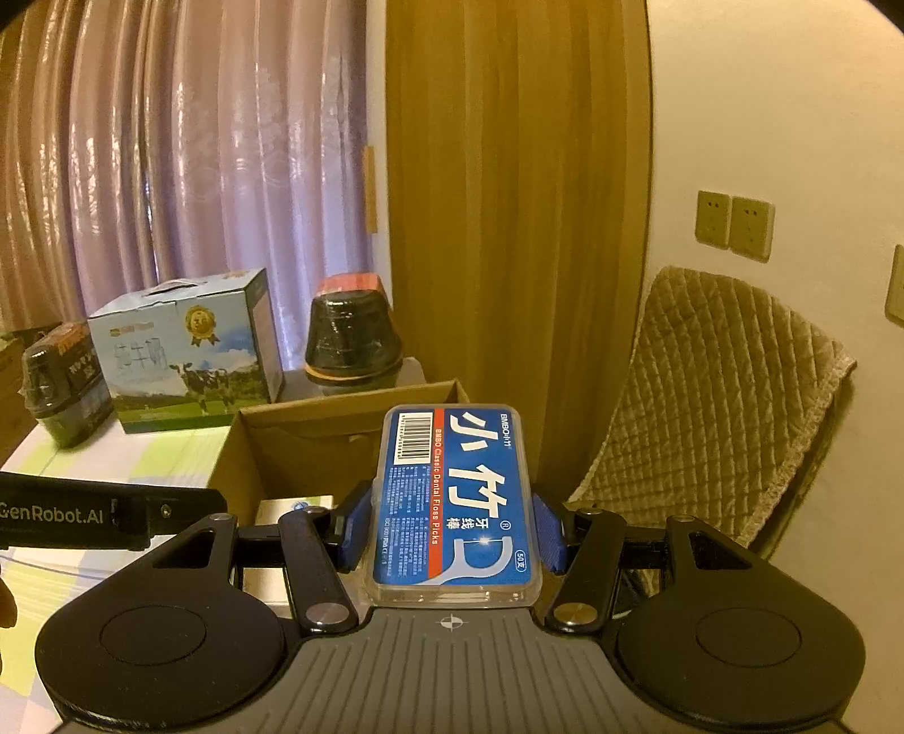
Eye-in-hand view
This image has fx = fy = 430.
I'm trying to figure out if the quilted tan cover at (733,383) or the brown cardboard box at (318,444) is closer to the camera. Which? The nearer to the camera, of the quilted tan cover at (733,383) and the brown cardboard box at (318,444), is the brown cardboard box.
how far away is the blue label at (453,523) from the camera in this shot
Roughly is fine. In camera coordinates, the blue label at (453,523) has a depth of 12cm.
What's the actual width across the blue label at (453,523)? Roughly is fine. The span of the blue label at (453,523) from edge to edge is 4cm.
